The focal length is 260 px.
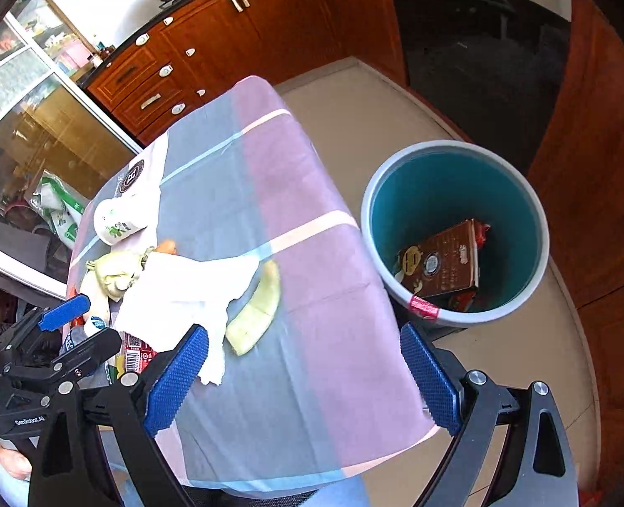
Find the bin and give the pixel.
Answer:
[533, 221]

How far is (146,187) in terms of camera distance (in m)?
0.38

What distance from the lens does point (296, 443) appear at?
0.16 meters

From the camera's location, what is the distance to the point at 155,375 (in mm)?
68

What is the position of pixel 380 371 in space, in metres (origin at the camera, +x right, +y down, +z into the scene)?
(0.051, 0.086, 0.169)

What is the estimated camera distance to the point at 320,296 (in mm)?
206

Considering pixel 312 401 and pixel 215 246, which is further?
pixel 215 246

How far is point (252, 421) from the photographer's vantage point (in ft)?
0.58

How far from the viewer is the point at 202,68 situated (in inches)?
36.01

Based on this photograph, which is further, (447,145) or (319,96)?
(319,96)

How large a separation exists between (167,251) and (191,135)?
10.05 inches

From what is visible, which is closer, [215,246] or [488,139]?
[215,246]

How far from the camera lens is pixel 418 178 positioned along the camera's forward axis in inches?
13.23

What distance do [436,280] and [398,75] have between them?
0.93 metres

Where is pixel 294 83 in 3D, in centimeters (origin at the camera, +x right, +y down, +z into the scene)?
(-8.6, -92.1, 116.8)

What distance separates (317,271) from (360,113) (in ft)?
3.36

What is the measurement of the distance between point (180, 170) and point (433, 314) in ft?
1.31

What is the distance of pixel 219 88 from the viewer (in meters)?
1.05

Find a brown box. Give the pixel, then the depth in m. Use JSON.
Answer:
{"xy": [441, 262], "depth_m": 0.360}
